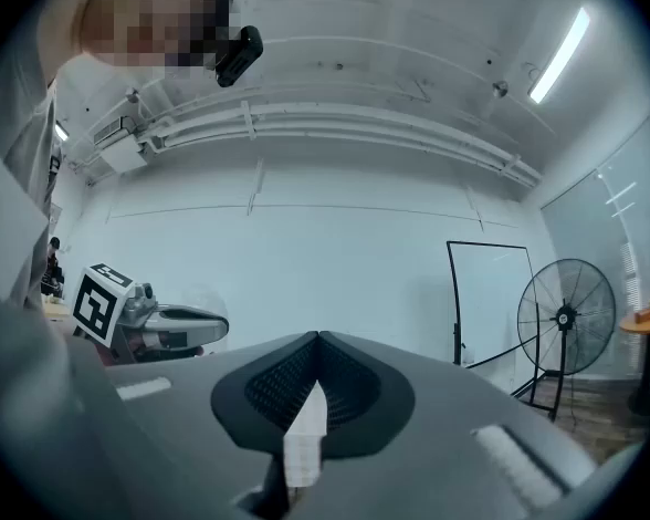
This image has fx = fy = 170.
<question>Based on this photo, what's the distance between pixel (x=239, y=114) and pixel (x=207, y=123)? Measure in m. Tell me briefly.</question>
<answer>0.36 metres</answer>
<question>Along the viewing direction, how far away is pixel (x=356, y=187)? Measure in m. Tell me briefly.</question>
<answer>Somewhere near 1.52 metres.</answer>
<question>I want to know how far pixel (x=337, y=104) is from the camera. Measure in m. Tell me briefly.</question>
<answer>Estimated at 1.04 metres.</answer>
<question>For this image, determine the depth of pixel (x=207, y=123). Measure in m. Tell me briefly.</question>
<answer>Pixel (x=207, y=123) sits about 1.06 metres away.</answer>
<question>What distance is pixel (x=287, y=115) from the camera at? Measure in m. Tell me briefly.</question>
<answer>The depth is 1.17 metres.</answer>
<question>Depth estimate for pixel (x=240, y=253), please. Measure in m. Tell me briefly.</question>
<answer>1.28 metres from the camera.</answer>
